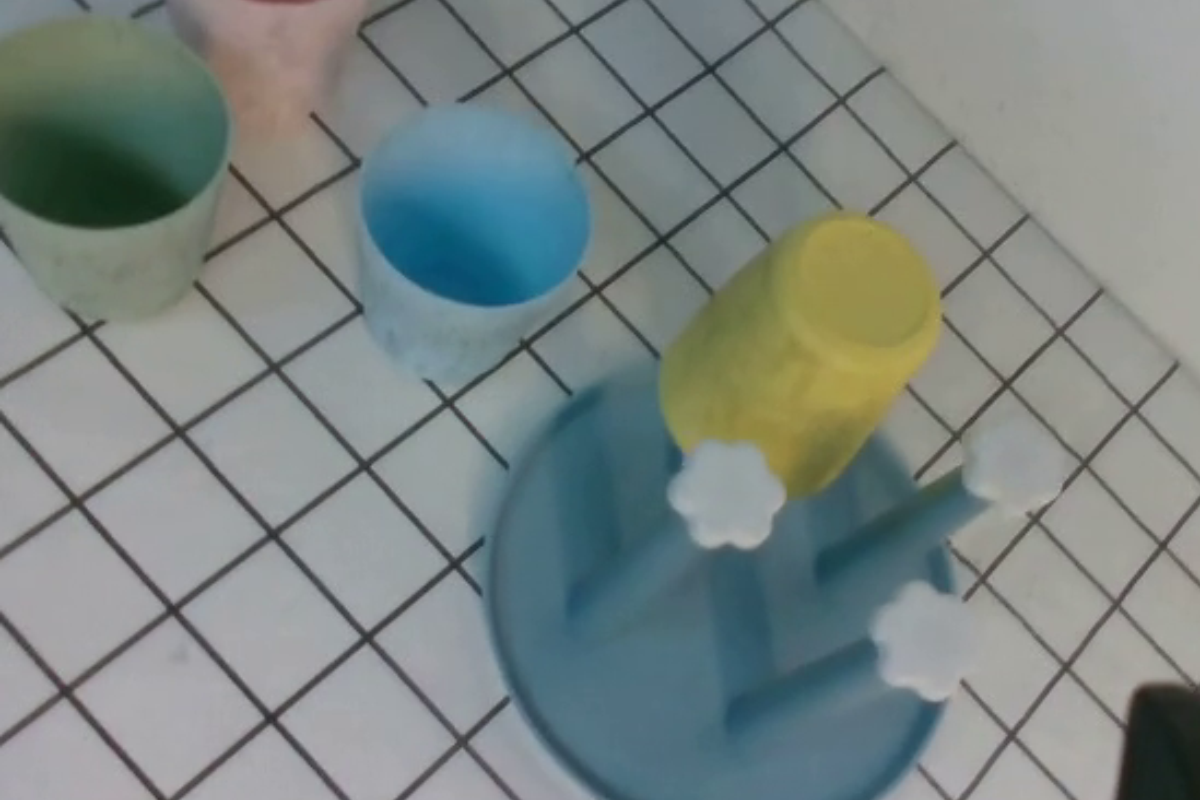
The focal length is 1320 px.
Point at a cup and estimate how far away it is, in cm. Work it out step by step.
Position in the image: (114, 116)
Edge pixels: (115, 20), (115, 318)
Span in the image = 318 − 20 = 298 px
True span ≈ 10.1 cm
Distance = focal length × true span / span in the image = 1320 × 10.1 / 298 = 44.7 cm
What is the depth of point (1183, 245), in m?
0.586
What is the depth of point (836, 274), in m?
0.400
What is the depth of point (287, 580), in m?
0.458
